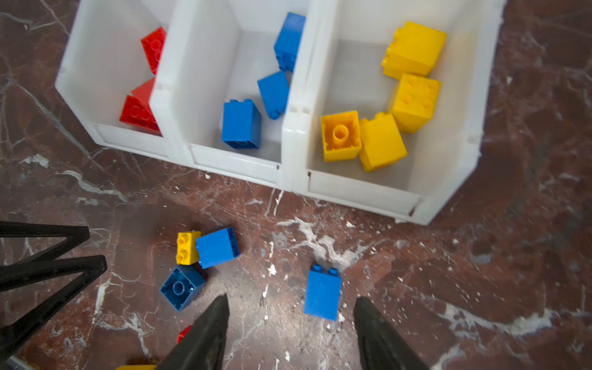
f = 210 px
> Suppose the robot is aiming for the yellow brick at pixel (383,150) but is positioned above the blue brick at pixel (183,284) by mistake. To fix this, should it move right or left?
Right.
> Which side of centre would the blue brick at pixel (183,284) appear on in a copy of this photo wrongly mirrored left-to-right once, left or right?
Right.
